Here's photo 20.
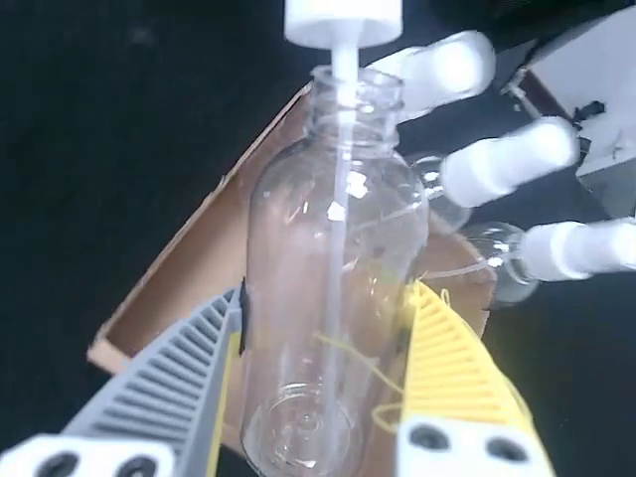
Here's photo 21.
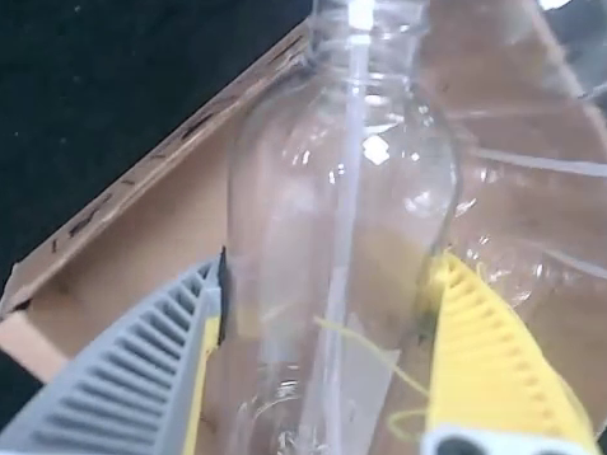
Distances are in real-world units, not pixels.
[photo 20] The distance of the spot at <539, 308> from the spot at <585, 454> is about 10.2 cm.
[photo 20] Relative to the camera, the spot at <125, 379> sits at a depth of 8.7 cm.
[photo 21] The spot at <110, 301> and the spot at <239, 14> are 9.5 cm apart.
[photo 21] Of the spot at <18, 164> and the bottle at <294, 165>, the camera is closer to the bottle at <294, 165>.
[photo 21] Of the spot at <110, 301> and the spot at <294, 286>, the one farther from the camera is the spot at <110, 301>.
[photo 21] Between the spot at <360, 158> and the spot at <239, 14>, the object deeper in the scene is the spot at <239, 14>.
